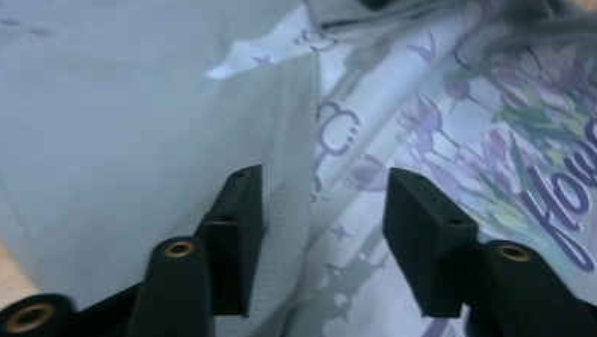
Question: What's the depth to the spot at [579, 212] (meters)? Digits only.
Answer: 0.155

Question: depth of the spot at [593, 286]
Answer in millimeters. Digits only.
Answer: 140

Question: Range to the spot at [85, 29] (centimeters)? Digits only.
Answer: 17.5

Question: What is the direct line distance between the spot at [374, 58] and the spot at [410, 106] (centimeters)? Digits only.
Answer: 3.5

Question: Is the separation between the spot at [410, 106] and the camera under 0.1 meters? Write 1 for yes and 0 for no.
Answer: 0

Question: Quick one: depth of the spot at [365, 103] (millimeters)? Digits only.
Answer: 134

